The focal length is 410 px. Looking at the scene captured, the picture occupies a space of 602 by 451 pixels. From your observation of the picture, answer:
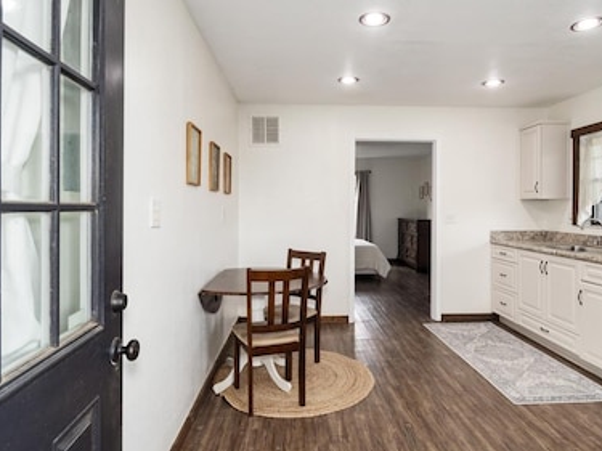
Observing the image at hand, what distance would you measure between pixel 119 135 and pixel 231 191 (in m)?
2.99

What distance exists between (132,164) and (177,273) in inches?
30.2

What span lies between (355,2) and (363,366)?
8.64ft

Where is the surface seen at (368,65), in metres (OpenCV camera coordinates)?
(0.55, -1.31, 3.27)

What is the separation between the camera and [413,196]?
925 centimetres

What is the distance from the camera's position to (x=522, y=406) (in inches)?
104

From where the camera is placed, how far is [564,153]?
4.16m

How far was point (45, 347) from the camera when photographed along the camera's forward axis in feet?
2.84

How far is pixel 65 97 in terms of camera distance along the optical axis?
3.11ft

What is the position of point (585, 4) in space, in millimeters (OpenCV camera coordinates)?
(1613, -1257, 2216)

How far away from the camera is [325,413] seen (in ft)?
8.46

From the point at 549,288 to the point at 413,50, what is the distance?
2.41 meters

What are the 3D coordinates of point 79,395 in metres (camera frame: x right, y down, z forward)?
(-0.48, 0.37, 0.93)

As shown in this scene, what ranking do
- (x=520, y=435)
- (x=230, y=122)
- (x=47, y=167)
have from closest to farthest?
(x=47, y=167) → (x=520, y=435) → (x=230, y=122)

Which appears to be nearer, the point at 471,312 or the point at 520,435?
the point at 520,435

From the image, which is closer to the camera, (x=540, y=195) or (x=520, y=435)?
(x=520, y=435)

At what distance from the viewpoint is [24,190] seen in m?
0.83

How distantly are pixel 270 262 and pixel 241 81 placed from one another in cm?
196

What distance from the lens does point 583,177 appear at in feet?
13.1

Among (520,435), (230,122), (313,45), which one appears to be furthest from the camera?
(230,122)

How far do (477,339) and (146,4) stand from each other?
3.88 metres

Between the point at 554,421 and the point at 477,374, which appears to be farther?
the point at 477,374

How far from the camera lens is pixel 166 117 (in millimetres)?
1965
